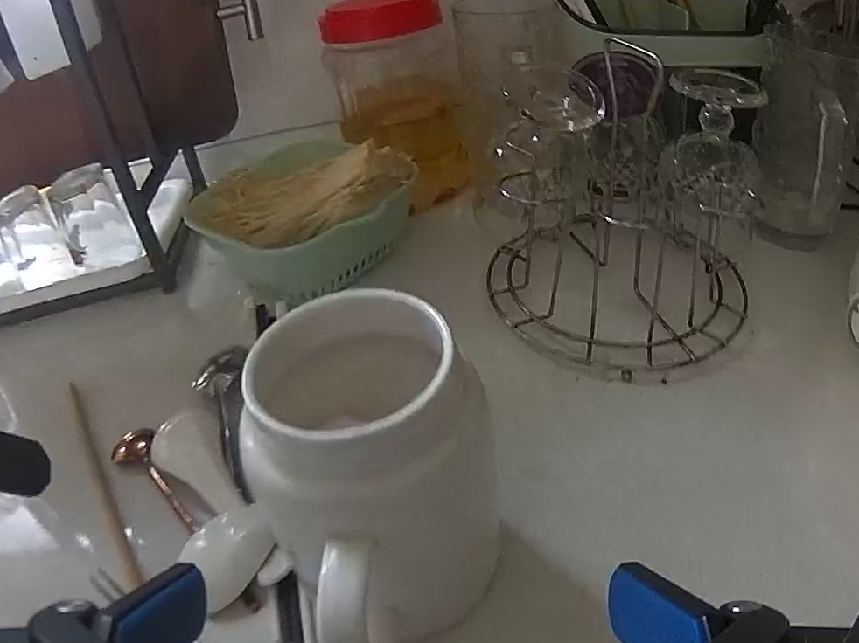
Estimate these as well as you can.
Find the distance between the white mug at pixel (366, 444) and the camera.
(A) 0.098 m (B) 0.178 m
(B) 0.178 m

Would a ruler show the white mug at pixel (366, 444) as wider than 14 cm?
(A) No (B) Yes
(A) No

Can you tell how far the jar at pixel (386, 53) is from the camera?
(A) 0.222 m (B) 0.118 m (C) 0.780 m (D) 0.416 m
(D) 0.416 m

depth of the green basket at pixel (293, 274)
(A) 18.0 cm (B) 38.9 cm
(B) 38.9 cm

